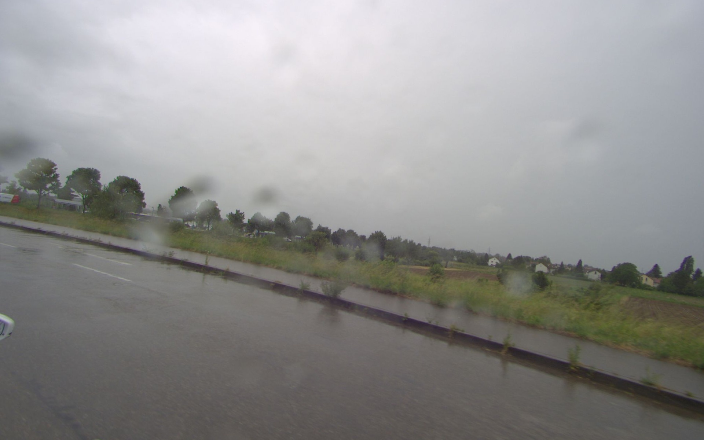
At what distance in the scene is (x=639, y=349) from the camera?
679 centimetres

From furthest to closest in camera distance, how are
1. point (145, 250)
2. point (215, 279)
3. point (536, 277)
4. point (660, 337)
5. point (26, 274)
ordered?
point (536, 277) > point (145, 250) > point (215, 279) > point (660, 337) > point (26, 274)

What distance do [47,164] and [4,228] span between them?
6989 cm

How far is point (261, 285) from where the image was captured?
999cm

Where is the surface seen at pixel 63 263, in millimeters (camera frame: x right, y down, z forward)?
(-7508, 838, 9368)

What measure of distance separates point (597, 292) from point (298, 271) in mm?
10392

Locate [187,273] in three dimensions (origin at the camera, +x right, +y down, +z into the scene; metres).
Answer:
(-5.24, 1.32, 11.41)

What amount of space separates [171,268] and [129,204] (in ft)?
183

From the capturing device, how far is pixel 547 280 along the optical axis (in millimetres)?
77375

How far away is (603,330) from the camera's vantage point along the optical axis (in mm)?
7544

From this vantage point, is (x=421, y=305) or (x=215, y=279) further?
(x=215, y=279)

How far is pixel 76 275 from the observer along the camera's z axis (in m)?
7.80

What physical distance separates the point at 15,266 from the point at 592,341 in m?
12.2

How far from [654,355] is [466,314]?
347cm

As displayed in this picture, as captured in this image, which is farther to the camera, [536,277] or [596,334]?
[536,277]

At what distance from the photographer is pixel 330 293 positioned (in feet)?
28.4

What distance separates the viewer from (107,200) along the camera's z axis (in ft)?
183

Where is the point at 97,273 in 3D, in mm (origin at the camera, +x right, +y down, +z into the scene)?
(-6030, 997, 8515)

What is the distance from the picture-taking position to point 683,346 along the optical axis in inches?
280

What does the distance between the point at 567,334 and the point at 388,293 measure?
14.5ft

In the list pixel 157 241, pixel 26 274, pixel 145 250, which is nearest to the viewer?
pixel 26 274

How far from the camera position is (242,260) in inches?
545

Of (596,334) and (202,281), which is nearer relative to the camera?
(596,334)
